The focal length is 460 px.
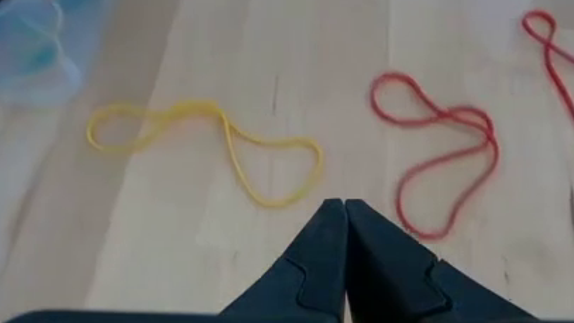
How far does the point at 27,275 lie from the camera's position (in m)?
0.23

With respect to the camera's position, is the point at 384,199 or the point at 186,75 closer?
the point at 384,199

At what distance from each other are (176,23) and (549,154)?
236mm

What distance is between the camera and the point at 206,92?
10.65 inches

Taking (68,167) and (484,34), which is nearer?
(68,167)

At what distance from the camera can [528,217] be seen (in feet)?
0.77

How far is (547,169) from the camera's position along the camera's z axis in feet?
0.81

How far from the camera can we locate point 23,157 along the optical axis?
255mm

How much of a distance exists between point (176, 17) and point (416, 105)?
0.535ft

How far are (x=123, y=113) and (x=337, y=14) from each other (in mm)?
148

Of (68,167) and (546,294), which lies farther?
(68,167)

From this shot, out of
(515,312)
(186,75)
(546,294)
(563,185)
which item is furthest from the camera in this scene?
(186,75)

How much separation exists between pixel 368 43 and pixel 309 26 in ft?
0.13

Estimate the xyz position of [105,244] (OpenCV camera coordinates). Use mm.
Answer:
(-92, 42, 233)

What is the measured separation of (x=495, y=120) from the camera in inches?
10.20

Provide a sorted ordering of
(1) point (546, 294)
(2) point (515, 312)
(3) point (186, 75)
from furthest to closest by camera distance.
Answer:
1. (3) point (186, 75)
2. (1) point (546, 294)
3. (2) point (515, 312)

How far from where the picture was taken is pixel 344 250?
7.9 cm

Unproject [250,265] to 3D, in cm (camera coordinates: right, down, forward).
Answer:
(-1.8, 5.1, 22.8)

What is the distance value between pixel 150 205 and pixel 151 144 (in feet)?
0.12

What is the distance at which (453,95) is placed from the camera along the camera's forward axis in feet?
0.87

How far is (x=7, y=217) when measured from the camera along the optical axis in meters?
0.24

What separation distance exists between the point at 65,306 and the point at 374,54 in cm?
21.8

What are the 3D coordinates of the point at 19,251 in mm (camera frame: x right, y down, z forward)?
(-136, 46, 232)
